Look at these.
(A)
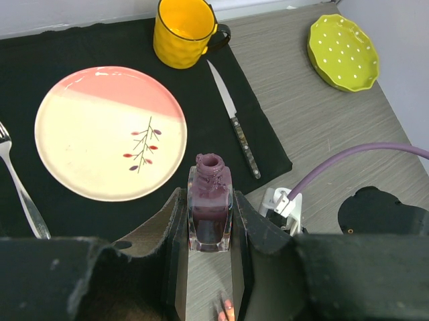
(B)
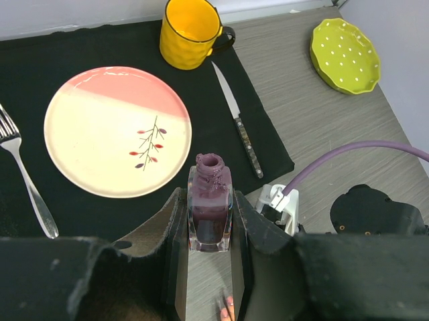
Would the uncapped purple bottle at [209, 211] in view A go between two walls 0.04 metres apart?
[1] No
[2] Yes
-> 2
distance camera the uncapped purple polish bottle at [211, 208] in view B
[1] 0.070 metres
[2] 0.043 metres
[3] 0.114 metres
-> 3
